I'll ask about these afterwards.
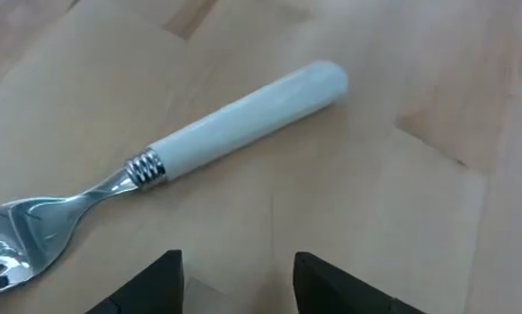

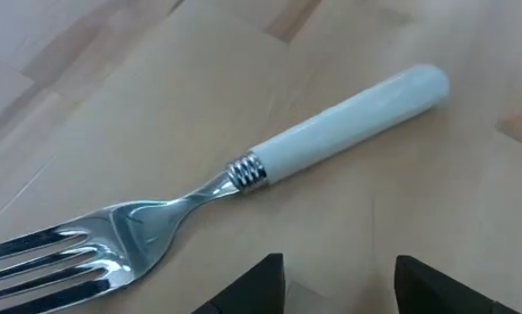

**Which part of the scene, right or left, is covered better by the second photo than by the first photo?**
left

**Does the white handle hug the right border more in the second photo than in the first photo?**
yes

